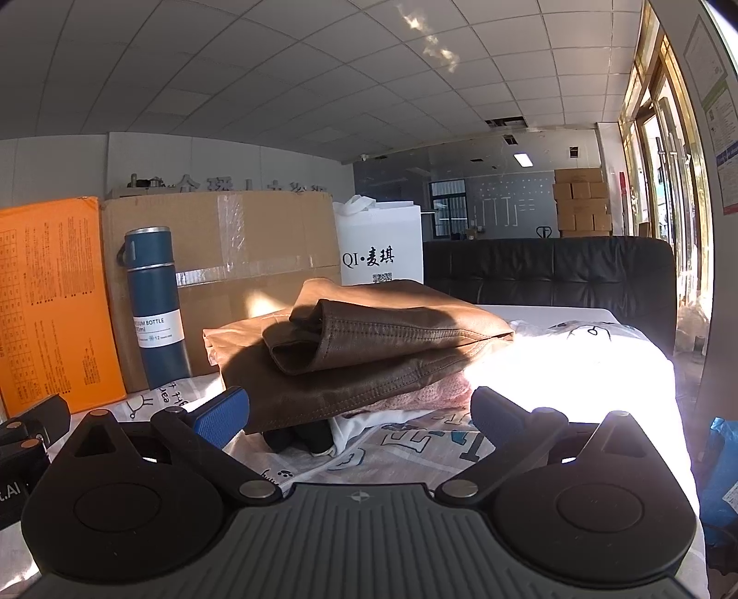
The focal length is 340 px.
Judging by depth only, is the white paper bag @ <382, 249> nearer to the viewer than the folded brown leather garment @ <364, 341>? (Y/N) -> N.
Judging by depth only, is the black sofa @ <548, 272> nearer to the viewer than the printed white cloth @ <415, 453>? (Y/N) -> N.
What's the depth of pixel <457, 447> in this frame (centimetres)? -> Approximately 23.9cm.
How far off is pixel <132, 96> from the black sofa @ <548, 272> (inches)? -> Approximately 139.7in.
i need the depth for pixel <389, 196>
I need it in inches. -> Approximately 233.8in.
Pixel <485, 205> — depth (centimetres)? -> Approximately 564.6cm.
